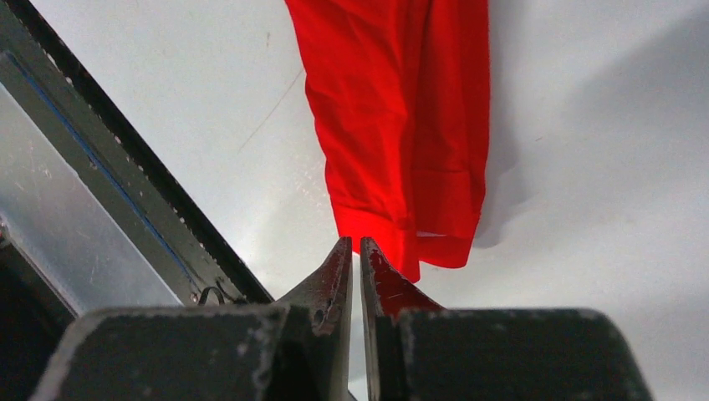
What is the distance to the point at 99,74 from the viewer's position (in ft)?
1.086

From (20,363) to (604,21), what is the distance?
1083 mm

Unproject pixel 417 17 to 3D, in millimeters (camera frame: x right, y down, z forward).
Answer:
(25, -77, 148)

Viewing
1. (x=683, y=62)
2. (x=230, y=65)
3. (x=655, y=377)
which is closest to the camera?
(x=683, y=62)

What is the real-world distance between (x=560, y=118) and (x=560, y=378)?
166 millimetres

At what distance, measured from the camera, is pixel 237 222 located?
1.058 ft

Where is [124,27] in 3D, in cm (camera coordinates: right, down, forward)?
(-18.7, -14.1, 28.6)

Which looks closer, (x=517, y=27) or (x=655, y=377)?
(x=517, y=27)

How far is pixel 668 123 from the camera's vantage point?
14.8cm

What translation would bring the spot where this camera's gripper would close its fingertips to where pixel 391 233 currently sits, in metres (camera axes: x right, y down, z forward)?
(0.018, -0.001, 0.040)

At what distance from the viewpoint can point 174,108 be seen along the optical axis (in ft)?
0.980

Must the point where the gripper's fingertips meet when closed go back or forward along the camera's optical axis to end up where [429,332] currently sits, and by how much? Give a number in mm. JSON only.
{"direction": "back", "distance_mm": 117}

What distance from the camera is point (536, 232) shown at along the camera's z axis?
0.639 ft

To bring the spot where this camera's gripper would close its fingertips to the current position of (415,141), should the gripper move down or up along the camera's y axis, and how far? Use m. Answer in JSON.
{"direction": "up", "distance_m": 0.046}

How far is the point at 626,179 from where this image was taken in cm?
16.3

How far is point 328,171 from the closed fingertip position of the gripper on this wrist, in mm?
71

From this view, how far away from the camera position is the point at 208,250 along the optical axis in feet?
1.195

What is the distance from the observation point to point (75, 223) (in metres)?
0.503

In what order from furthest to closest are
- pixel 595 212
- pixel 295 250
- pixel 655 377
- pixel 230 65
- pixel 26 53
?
pixel 26 53 > pixel 295 250 > pixel 230 65 > pixel 655 377 > pixel 595 212

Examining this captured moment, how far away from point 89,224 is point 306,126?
16.30 inches

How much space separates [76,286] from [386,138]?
70.3 cm

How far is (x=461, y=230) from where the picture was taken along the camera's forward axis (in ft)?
0.614

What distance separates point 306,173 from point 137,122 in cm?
19.3

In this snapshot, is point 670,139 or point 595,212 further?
point 595,212

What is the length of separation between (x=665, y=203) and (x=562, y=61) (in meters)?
0.079

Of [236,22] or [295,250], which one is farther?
[295,250]

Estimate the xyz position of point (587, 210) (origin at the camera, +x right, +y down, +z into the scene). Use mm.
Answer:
(114, 4, 177)
